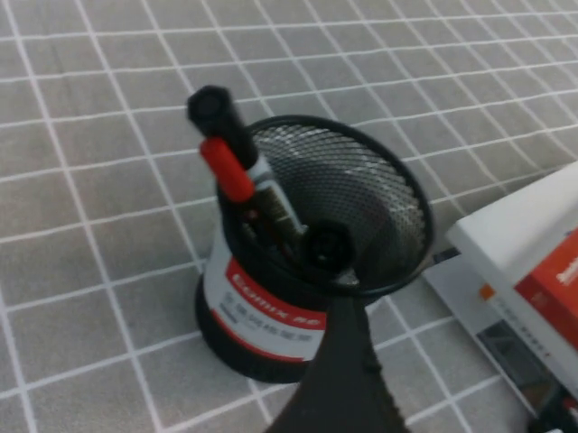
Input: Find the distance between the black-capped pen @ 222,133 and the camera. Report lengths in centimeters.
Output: Estimated at 18.5 cm.
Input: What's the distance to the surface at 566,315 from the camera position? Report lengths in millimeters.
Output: Looks like 280 mm.
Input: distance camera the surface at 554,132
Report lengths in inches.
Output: It's 18.8 in away.
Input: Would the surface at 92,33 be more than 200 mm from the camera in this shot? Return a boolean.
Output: true
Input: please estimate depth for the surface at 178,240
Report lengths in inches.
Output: The surface at 178,240 sits about 12.2 in away.
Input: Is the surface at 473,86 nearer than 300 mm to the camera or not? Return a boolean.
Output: false
